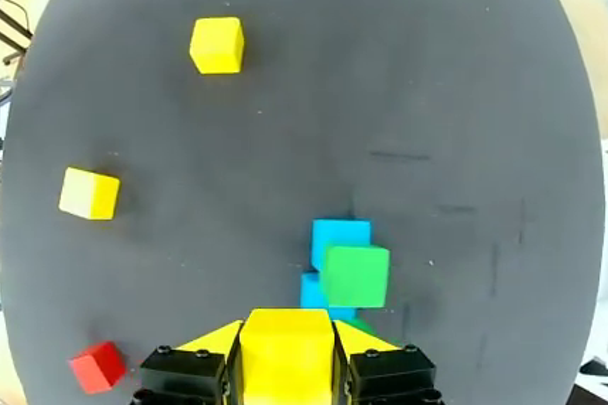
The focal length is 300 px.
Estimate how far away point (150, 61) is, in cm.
19.2
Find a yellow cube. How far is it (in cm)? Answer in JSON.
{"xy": [88, 194], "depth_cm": 16.0}
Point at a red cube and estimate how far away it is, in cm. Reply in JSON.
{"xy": [98, 367], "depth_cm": 16.0}
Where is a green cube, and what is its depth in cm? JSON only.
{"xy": [356, 269], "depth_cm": 14.0}
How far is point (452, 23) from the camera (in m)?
0.203
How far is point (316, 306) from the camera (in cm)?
16.6
